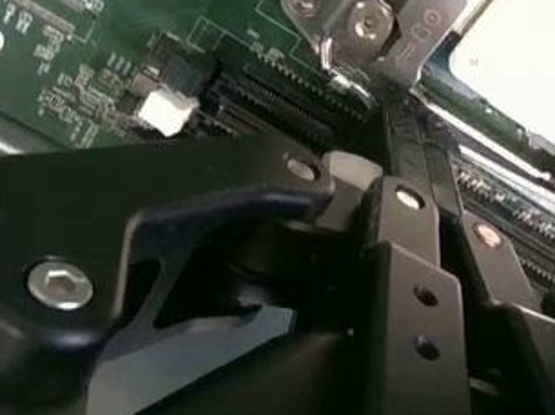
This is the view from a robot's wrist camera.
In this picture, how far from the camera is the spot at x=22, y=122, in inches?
6.7 in.
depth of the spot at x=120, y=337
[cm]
9.3 cm.
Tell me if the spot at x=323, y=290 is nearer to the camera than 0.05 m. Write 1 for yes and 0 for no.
0
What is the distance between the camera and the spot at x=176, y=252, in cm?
9.6 cm.
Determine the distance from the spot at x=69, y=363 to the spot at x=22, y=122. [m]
0.113 m.
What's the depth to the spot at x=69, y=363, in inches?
2.8 in.
